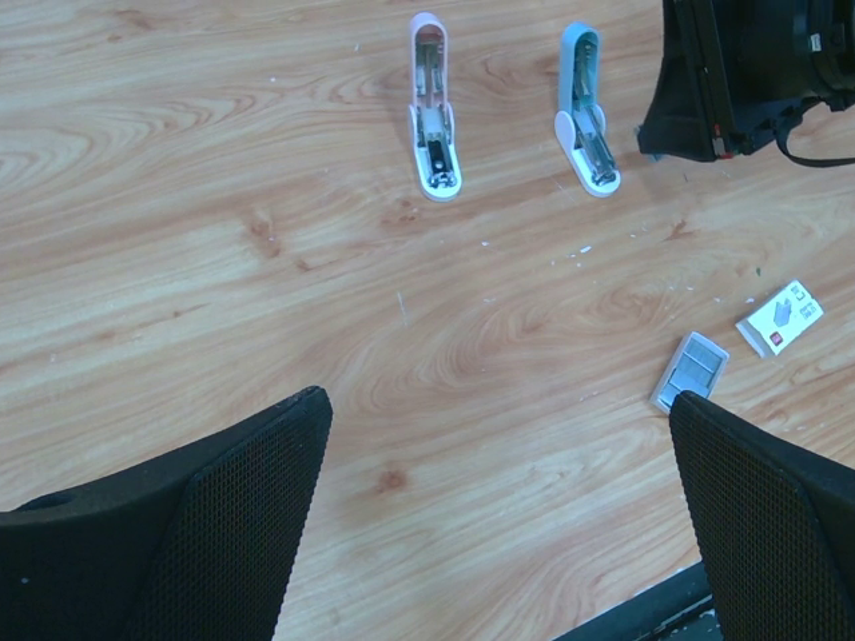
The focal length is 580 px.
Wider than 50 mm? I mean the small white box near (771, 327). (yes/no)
no

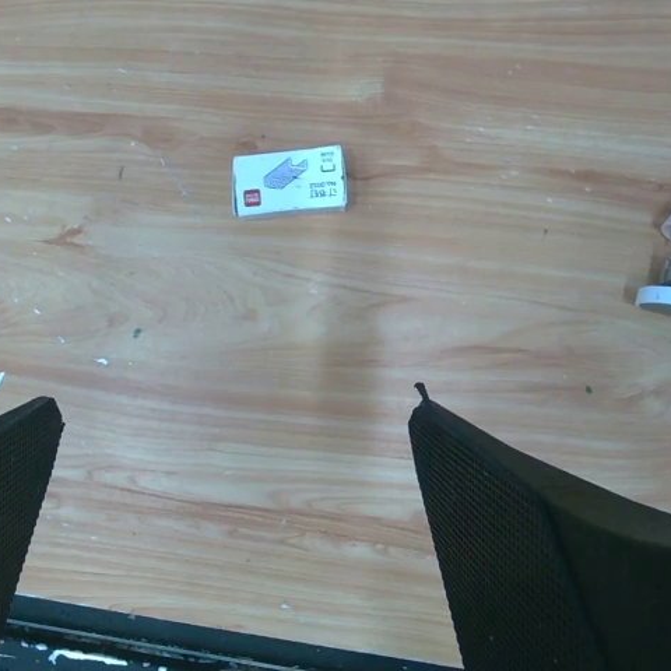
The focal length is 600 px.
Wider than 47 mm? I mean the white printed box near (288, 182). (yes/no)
no

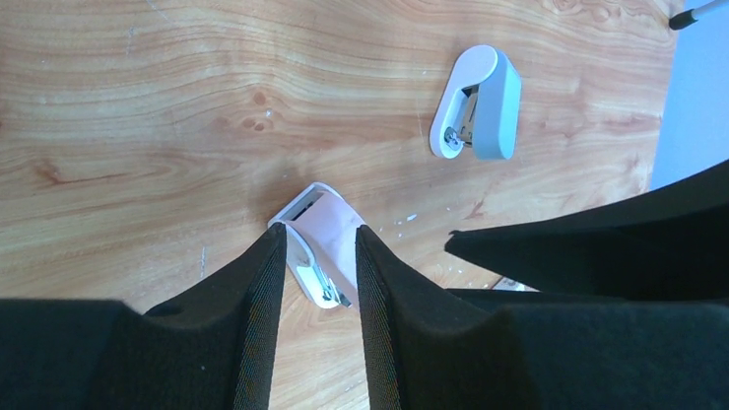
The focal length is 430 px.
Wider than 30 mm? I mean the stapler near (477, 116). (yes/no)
yes

